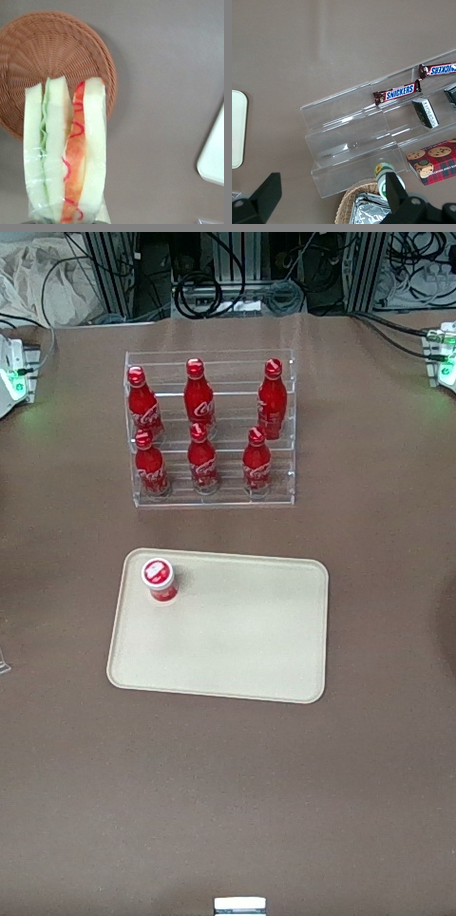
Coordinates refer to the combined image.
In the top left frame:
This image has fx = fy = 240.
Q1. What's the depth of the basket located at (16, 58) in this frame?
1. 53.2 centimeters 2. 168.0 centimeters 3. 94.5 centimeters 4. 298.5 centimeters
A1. 1

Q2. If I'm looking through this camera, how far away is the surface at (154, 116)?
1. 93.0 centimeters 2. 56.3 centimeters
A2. 2

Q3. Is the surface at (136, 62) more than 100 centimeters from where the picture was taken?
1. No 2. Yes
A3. 1

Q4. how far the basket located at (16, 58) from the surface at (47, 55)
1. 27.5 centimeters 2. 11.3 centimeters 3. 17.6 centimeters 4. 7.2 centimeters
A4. 4

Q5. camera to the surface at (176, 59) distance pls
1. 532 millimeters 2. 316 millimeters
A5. 1

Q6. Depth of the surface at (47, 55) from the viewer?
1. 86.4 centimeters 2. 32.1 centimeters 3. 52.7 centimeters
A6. 3

